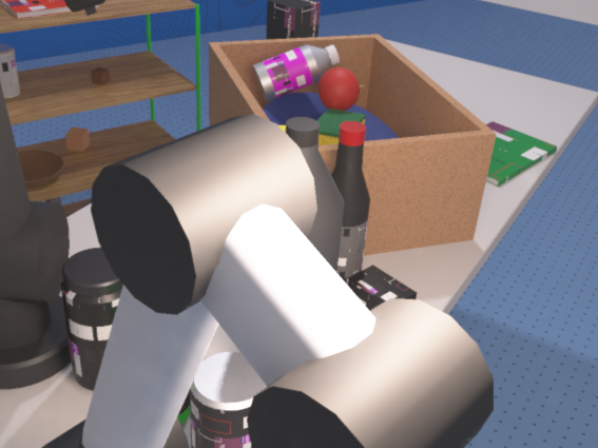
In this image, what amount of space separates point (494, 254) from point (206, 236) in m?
2.459

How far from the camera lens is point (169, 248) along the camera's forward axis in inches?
13.70

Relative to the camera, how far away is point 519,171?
1292 mm

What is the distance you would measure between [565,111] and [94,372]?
3.666ft

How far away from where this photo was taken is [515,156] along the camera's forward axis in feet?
4.363

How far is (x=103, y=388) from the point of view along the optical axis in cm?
48.7

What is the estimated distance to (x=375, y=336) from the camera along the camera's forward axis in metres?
0.333

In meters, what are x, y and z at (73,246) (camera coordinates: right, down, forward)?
(-0.305, 0.030, 1.044)

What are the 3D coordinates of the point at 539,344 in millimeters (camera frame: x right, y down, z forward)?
(721, 360, 2294)

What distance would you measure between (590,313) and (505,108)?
1.160 metres

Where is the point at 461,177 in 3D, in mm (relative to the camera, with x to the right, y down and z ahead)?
(221, -63, 1045)

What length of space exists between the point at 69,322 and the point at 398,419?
21.48 inches

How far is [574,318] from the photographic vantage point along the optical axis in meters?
2.407

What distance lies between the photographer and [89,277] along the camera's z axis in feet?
2.464

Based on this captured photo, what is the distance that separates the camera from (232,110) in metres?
1.151

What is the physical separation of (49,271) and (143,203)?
0.475 m

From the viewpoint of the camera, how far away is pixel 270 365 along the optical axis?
339mm
